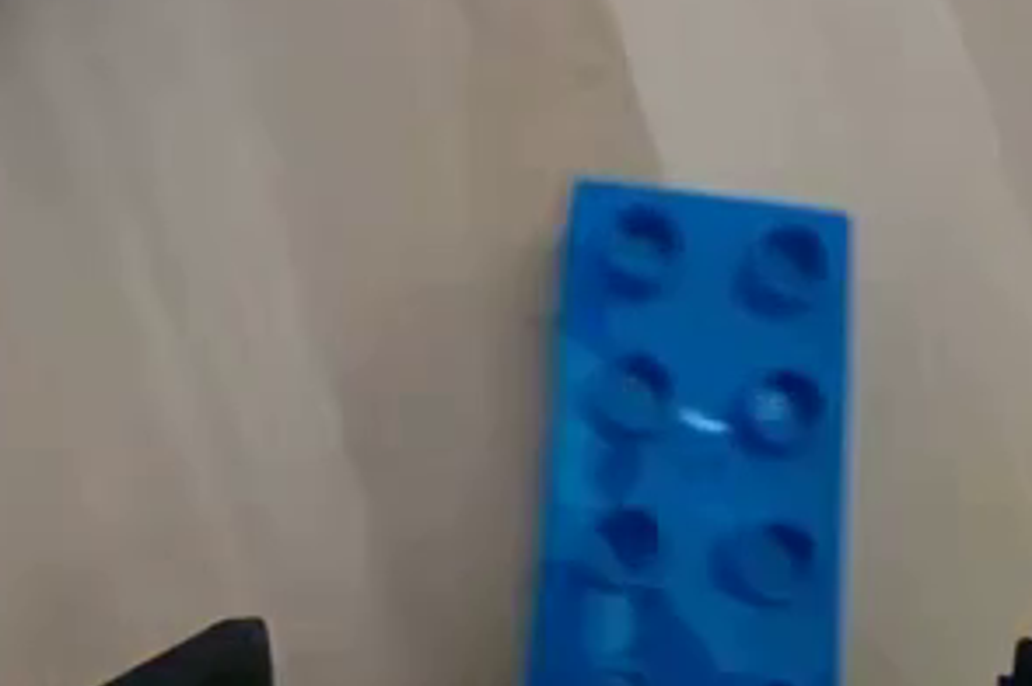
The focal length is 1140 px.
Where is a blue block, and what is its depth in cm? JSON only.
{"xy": [694, 484], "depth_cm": 11.1}
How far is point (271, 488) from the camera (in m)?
0.125
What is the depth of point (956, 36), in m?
0.146
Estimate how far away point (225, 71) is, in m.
0.133
